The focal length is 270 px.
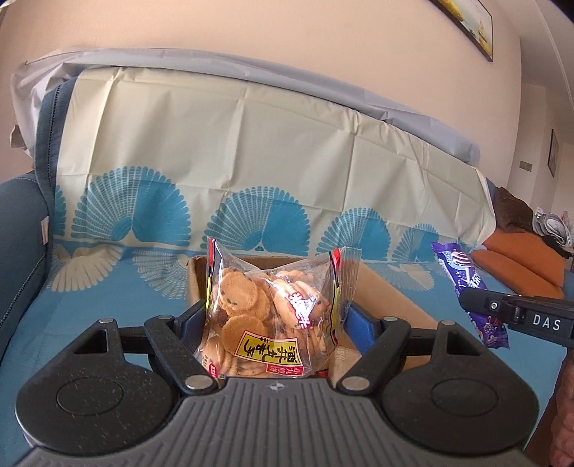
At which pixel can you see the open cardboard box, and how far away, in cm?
(391, 295), 37.5 cm

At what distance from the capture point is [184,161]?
529 mm

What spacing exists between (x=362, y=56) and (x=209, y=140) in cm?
65.6

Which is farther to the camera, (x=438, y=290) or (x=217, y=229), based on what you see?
(x=438, y=290)

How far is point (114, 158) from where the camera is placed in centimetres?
45.3

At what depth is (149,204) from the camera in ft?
1.655

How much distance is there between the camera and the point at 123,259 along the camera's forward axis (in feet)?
1.573

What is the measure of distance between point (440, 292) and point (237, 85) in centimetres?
79.3

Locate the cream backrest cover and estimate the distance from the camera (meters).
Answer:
(251, 151), 0.580 meters

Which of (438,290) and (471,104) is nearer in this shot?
(438,290)

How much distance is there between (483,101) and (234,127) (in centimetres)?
148.5

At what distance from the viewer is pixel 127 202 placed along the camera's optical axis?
477 mm

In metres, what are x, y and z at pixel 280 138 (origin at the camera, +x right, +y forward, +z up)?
(0.005, 0.601, 0.240)

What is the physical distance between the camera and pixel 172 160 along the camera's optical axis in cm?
51.6

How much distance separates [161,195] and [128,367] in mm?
519

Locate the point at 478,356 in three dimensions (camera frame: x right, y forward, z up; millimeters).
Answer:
(62, 60, -36)

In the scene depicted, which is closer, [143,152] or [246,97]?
[143,152]

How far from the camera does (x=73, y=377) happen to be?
0.050 m

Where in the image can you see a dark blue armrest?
(18,234)

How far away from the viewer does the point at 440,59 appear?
2.826 feet
